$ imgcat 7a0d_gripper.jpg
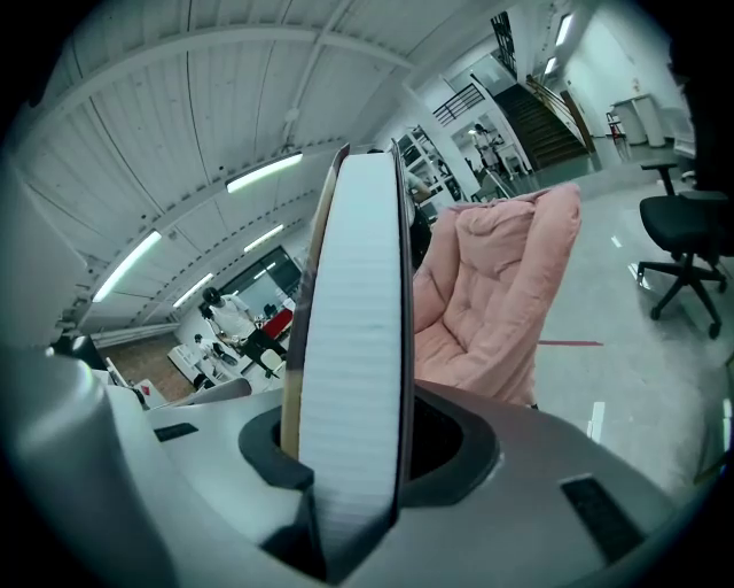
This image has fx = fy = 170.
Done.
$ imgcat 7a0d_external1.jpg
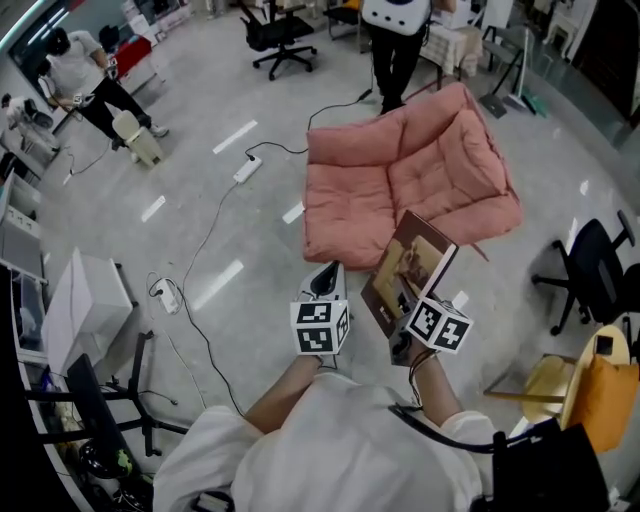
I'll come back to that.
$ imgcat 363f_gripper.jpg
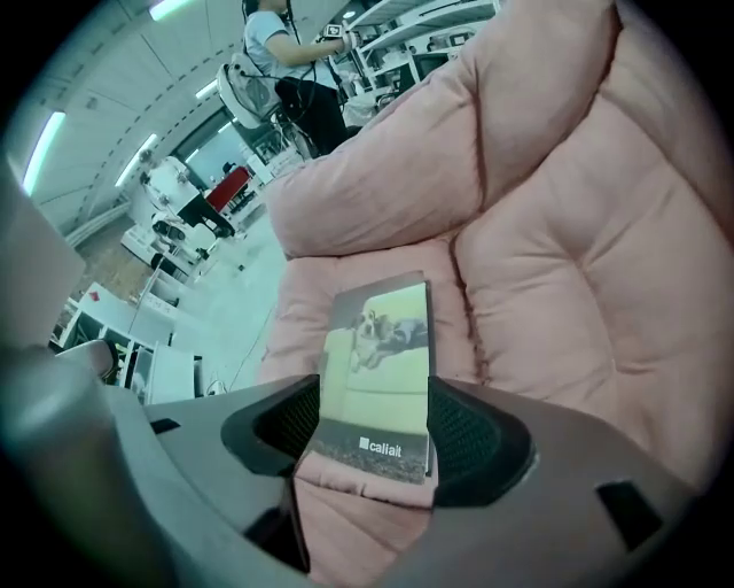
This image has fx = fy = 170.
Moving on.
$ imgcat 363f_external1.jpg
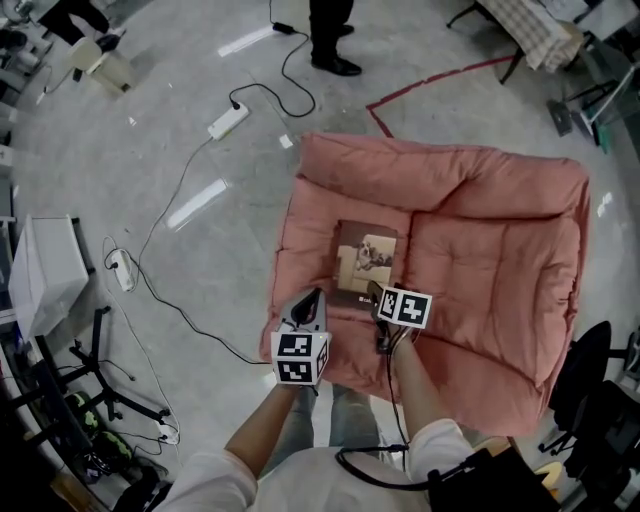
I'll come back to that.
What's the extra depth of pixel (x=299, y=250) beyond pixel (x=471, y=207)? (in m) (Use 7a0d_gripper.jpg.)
4.47 m.
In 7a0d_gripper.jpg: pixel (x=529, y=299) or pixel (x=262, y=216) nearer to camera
Pixel (x=529, y=299).
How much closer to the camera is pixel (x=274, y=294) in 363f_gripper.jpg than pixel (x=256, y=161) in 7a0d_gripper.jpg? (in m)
0.79 m.
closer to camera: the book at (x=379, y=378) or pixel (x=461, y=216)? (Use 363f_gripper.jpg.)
The book at (x=379, y=378).
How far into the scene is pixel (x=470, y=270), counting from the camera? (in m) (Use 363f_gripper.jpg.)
0.21 m.
